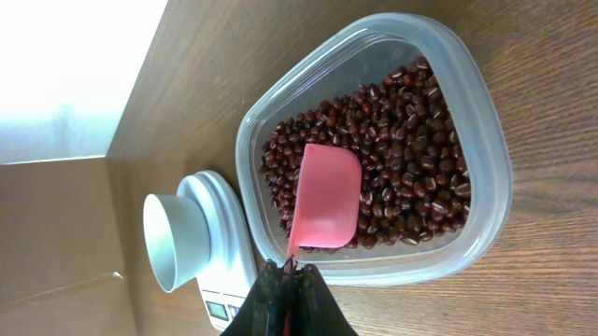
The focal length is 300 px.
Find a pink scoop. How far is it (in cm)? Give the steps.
Pixel: (327, 205)
Edge pixels: (320, 247), (336, 147)
Size in the image = √((336 - 320)² + (247 - 147)²) = 101 px
Physical size ≈ 3.8 cm
Depth = focal length × physical size / size in the image = 300 × 3.8 / 101 = 11.3 cm
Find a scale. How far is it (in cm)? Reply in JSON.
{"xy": [227, 275], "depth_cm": 37.4}
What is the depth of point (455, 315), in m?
0.188
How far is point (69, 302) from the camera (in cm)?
91.9
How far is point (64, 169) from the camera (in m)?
1.005
